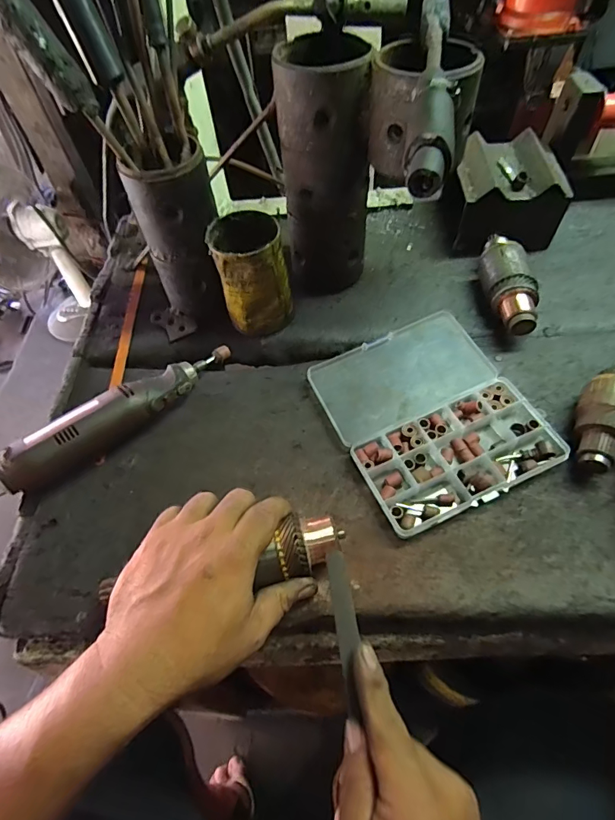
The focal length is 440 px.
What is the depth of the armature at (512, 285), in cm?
49.4
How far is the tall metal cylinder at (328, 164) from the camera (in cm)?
46.7
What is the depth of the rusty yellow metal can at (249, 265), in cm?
48.2
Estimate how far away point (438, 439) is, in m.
0.420
